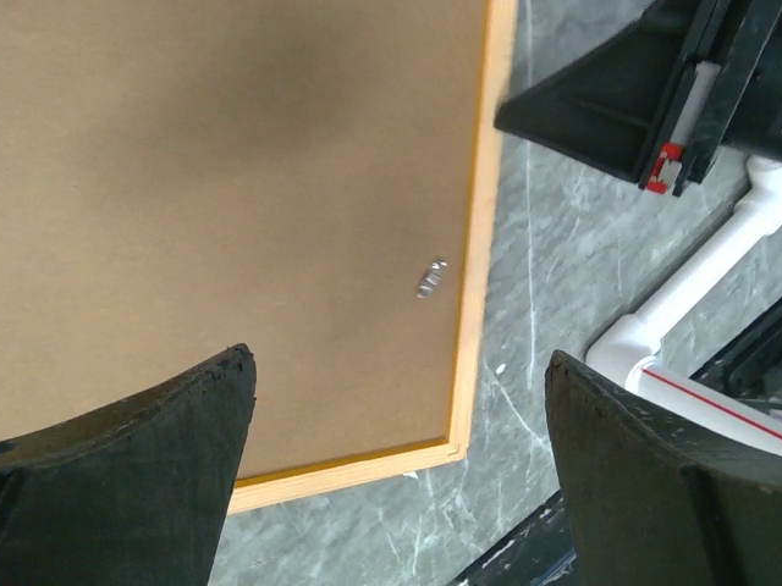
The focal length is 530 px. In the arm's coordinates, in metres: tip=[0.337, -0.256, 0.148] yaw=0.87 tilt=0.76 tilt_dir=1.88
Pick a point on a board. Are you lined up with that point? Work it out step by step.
Board: at (210, 183)
Where the gripper would land if lowered vertically: (289, 269)
Offset right in the image ≈ -0.034 m
Offset up in the image ≈ 0.042 m
Image right, in the arm's axes = (cos(yaw), sin(yaw)) = (cos(0.87), sin(0.87)) = (0.645, 0.764)
Image up, in the arm's axes = (-sin(yaw), cos(yaw)) = (-0.764, 0.645)
Move = offset right × image right + offset up × image up = -0.034 × (0.645, 0.764) + 0.042 × (-0.764, 0.645) = (-0.054, 0.001) m
New position = tip + move = (0.337, -0.256) + (-0.054, 0.001) = (0.283, -0.255) m
Distance to move = √((-0.054)² + 0.001²) = 0.054 m
Lined up (within 0.02 m)? 0.054 ≥ 0.02, so no
